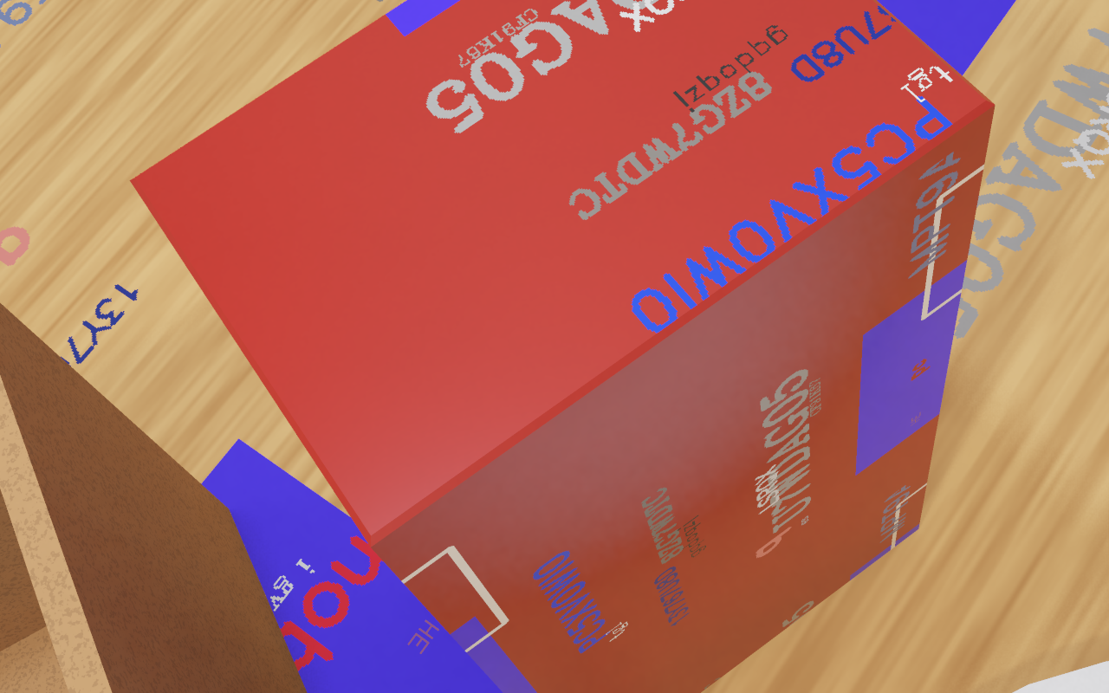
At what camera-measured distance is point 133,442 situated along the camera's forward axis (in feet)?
0.943

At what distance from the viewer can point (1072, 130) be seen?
0.350 m

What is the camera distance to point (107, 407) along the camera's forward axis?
282mm

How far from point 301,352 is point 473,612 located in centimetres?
4.6

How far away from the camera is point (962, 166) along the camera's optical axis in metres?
0.179

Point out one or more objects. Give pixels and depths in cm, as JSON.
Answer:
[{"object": "box", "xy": [602, 309], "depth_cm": 16.7}]

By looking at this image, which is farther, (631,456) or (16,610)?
(16,610)

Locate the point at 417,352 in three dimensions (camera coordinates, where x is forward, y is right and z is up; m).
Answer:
(0.169, -0.016, -0.001)

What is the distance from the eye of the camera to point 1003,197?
34.5 centimetres

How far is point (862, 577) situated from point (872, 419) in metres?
0.086

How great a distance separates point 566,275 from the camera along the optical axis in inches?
6.68

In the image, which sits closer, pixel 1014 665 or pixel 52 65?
pixel 1014 665

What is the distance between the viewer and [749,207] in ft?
0.556

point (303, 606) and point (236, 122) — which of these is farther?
point (303, 606)

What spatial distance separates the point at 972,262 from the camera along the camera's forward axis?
0.338 meters

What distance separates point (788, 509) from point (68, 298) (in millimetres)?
223

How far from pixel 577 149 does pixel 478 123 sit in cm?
1.4

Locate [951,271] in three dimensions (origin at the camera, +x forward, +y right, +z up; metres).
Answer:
(0.204, 0.058, 0.011)
